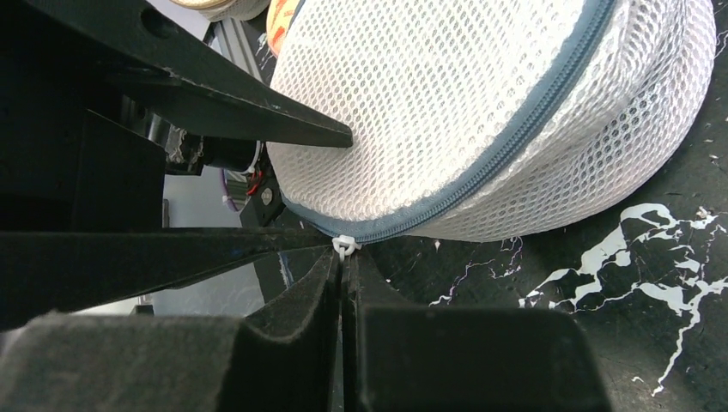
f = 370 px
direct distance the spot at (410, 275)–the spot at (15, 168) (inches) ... 9.2
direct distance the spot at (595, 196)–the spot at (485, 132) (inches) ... 2.7
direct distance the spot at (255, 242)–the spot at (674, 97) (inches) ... 6.1
